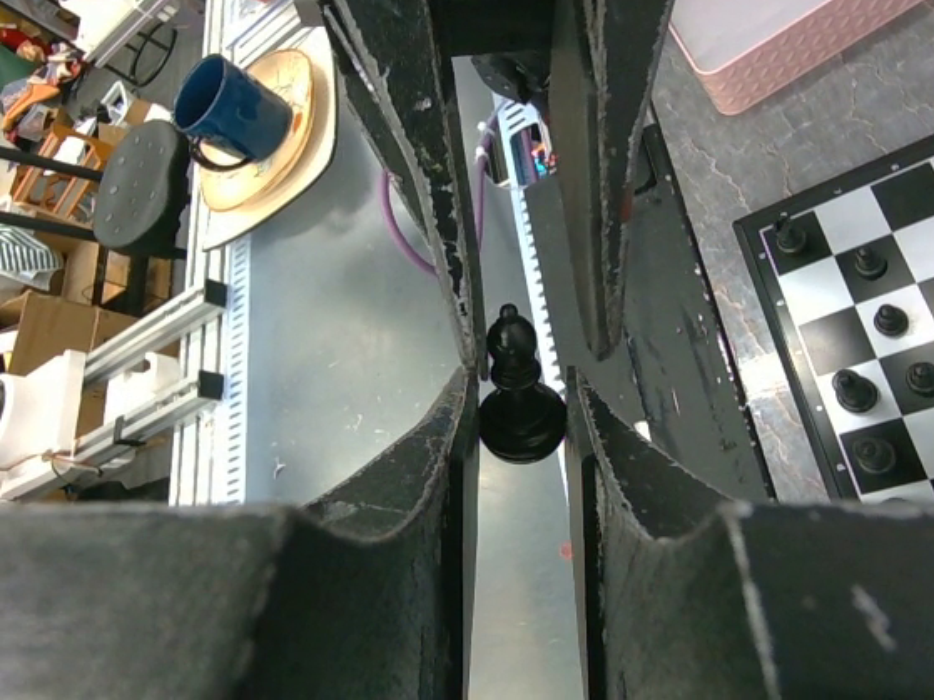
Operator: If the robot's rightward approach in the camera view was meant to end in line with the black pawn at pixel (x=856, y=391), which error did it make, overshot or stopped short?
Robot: stopped short
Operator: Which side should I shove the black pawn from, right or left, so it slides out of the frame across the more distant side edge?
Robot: right
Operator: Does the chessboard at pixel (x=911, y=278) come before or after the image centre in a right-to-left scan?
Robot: before
